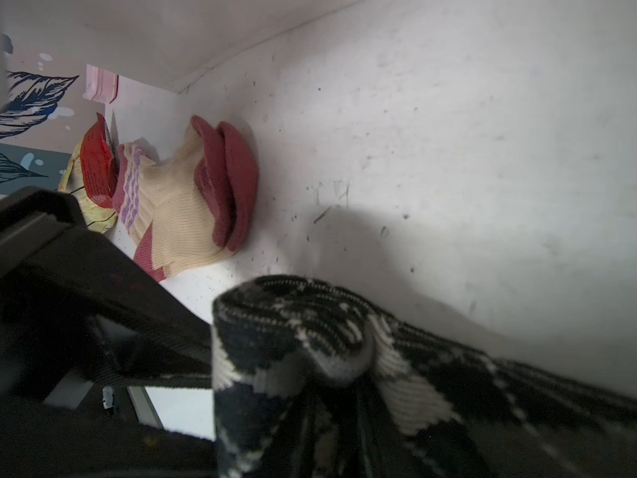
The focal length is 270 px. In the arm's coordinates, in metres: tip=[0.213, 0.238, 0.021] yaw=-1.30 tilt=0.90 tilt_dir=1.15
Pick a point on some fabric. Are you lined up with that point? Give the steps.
Fabric: pixel (405, 424)
Spot straight below the gripper: (353, 377)
Offset right in the picture: about 0.028 m
Offset up in the picture: about 0.001 m
Picture right, in the arm's axes = (cos(yaw), sin(yaw)) = (cos(-1.30), sin(-1.30)) = (0.267, -0.964)
Picture up, in the arm's axes = (-sin(yaw), cos(yaw)) = (0.964, 0.267)
Move = offset right * picture right + offset up * picture up = 0.028 * (0.267, -0.964) + 0.001 * (0.964, 0.267) = (0.008, -0.027) m
Goal = tip + move = (0.213, 0.238) + (0.008, -0.027) = (0.221, 0.211) m
Distance to move = sqrt(0.008^2 + (-0.027)^2) = 0.028 m
Lined up (within 0.02 m)? 0.028 >= 0.02, so no
